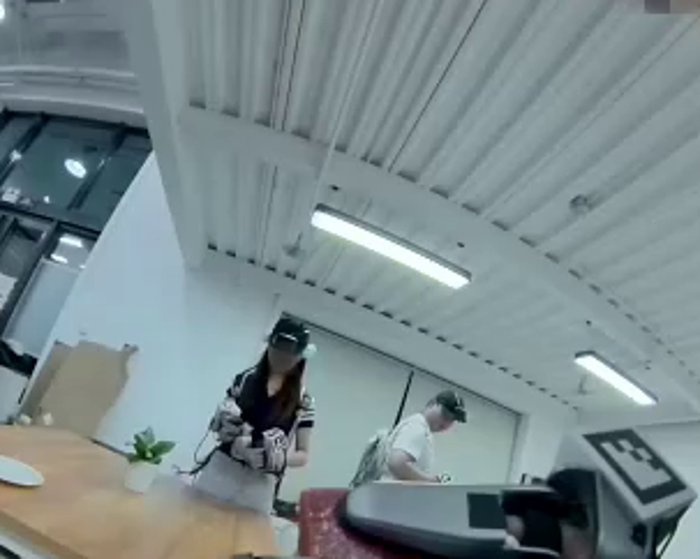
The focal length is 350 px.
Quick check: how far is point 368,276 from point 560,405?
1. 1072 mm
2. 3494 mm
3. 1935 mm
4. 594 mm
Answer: 2. 3494 mm
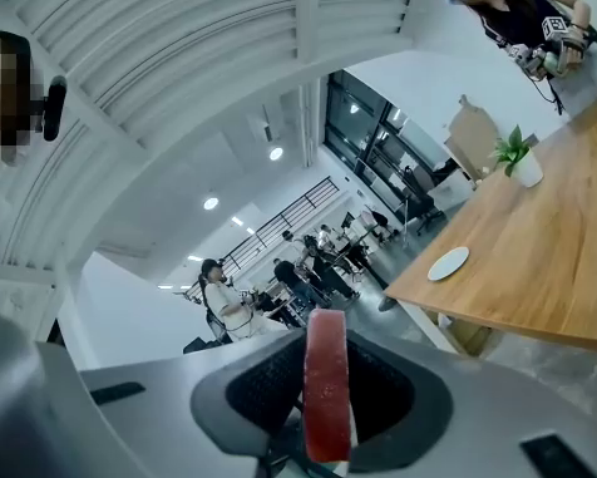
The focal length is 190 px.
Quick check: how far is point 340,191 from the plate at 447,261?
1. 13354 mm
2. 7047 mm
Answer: 2. 7047 mm
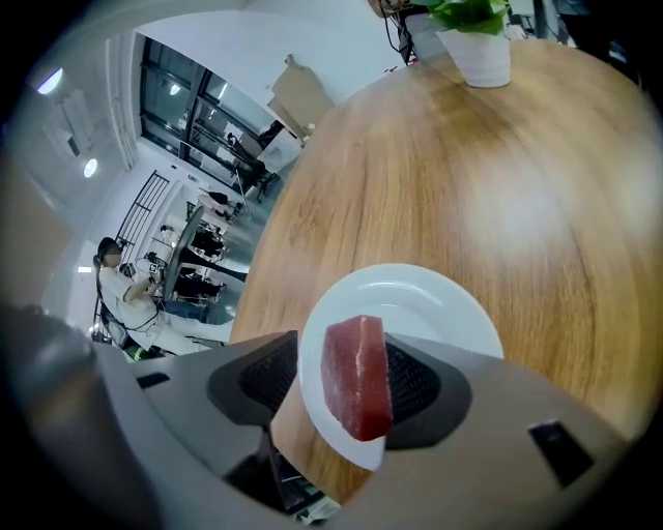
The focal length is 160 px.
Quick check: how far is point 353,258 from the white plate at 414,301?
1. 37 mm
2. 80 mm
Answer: 2. 80 mm
